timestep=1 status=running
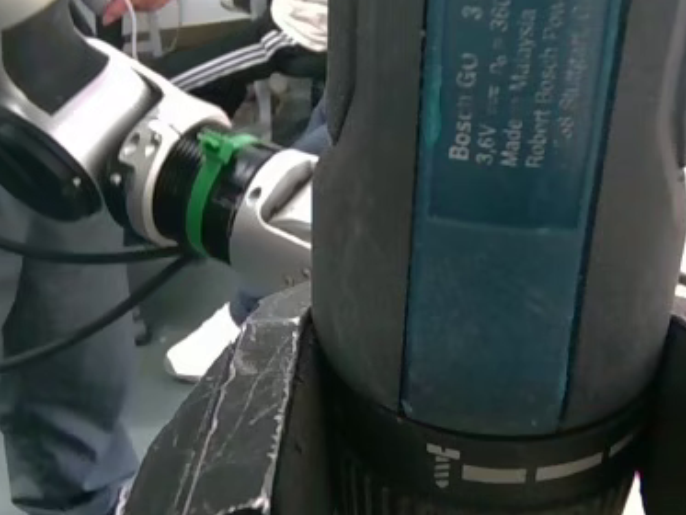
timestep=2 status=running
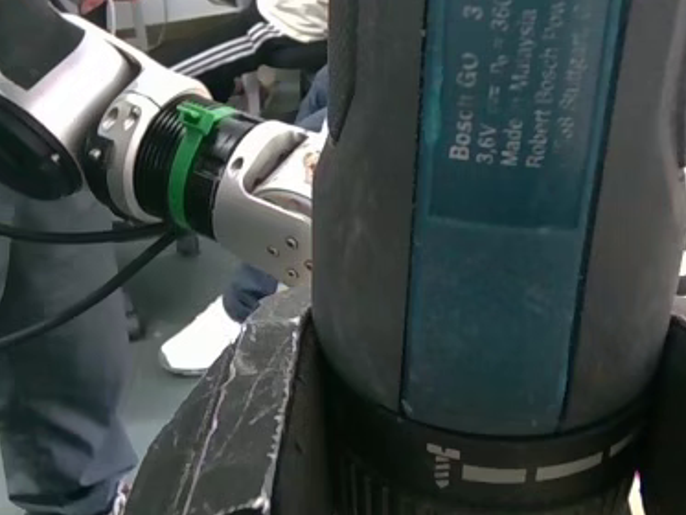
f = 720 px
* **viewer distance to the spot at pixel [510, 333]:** 6.3 cm
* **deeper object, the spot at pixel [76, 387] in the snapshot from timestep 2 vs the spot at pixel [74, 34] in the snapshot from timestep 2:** The spot at pixel [76, 387] in the snapshot from timestep 2
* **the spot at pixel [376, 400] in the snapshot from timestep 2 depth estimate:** 7.2 cm
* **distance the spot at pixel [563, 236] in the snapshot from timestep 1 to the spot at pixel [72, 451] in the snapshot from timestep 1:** 96.2 cm
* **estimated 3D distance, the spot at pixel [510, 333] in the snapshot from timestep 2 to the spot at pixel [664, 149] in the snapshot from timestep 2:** 2.1 cm
